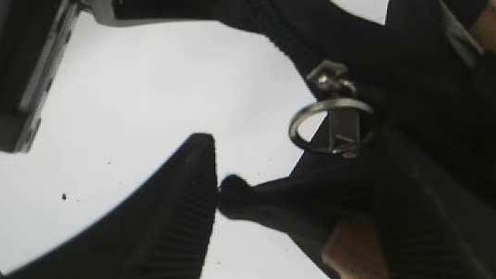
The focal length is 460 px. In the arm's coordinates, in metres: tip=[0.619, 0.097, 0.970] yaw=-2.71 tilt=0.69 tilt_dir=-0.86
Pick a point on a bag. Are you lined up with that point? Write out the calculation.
Bag: pixel (447, 201)
Going straight down, the gripper lands at: (305, 170)
Error right in the picture ~ 0.036 m
Error up in the picture ~ -0.006 m
Picture right, in the arm's axes = (cos(yaw), sin(yaw)) = (cos(-2.71), sin(-2.71)) = (-0.908, -0.418)
Picture up, in the arm's axes = (-sin(yaw), cos(yaw)) = (0.418, -0.908)
Move = error right * picture right + error up * picture up = 0.036 * (-0.908, -0.418) + (-0.006) * (0.418, -0.908) = (-0.035, -0.010) m
New position = tip + move = (0.619, 0.097) + (-0.035, -0.010) = (0.584, 0.087) m
Length of the move = sqrt((-0.035)**2 + (-0.010)**2) = 0.036 m
Lined up (within 0.02 m)? 0.036 >= 0.02, so no
